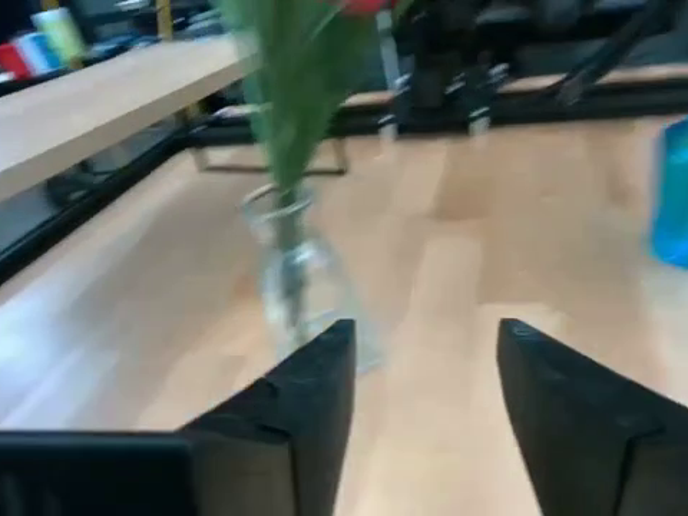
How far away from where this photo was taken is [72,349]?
347 millimetres

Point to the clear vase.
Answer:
[294,280]

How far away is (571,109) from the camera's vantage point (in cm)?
49.7

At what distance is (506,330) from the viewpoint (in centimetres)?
9.7

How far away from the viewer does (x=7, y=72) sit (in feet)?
7.015

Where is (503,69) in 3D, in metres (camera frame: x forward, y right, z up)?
(0.648, 0.228, 0.268)

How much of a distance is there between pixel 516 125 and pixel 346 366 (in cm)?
51.1

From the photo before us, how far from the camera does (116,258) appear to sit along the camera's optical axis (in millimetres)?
449

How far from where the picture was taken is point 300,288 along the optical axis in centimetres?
23.6

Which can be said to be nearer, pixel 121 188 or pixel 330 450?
pixel 330 450

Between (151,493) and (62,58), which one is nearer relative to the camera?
(151,493)

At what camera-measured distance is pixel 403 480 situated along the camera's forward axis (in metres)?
0.211

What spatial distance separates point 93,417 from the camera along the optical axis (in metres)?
0.285

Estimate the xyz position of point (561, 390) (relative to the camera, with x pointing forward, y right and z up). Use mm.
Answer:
(71, 35, -21)

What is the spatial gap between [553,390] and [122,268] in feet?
1.402

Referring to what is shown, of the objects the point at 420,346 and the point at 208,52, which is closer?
the point at 420,346

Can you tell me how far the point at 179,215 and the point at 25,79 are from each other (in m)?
2.154

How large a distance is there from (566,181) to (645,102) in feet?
0.569
